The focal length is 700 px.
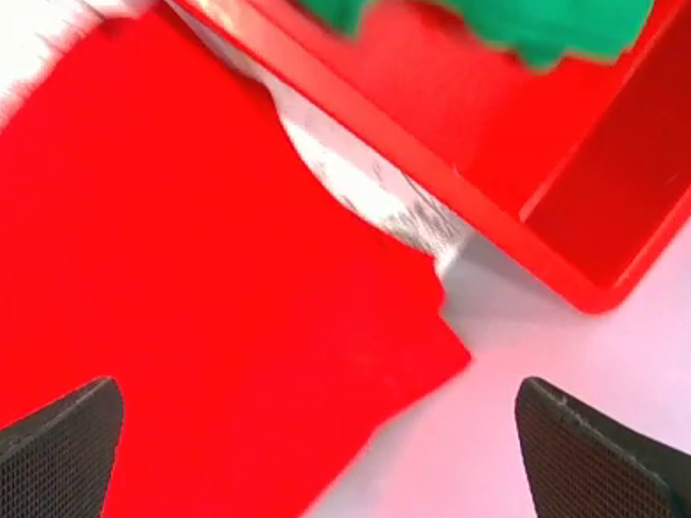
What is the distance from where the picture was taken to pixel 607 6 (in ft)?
1.04

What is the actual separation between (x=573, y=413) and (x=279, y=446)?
27.6 centimetres

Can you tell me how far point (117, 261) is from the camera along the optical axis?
0.30m

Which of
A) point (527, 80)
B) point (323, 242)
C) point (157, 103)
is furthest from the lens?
point (527, 80)

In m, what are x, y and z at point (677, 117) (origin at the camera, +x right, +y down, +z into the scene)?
(0.168, -0.072, 0.360)

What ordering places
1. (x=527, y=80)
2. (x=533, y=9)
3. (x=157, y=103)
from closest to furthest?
(x=157, y=103) < (x=533, y=9) < (x=527, y=80)

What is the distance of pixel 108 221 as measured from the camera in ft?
0.94

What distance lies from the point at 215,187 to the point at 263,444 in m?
0.15

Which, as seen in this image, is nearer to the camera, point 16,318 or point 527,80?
point 16,318

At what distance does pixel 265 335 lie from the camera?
34.4cm

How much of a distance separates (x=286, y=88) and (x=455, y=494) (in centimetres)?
22.5

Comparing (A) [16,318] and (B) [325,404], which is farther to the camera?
(B) [325,404]

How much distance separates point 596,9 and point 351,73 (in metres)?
0.11

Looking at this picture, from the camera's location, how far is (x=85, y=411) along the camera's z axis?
124mm

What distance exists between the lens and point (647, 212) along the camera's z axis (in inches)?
13.61

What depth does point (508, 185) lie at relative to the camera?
0.39 m

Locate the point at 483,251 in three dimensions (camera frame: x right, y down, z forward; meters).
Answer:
(0.079, -0.004, 0.399)

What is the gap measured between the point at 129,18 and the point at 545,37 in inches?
7.04

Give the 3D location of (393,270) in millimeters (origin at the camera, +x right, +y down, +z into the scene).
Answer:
(25, 6, 364)

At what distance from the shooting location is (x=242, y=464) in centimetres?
36.7

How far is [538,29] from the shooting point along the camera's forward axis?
1.026ft

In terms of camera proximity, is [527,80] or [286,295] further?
[527,80]

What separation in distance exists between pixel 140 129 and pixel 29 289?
82 millimetres
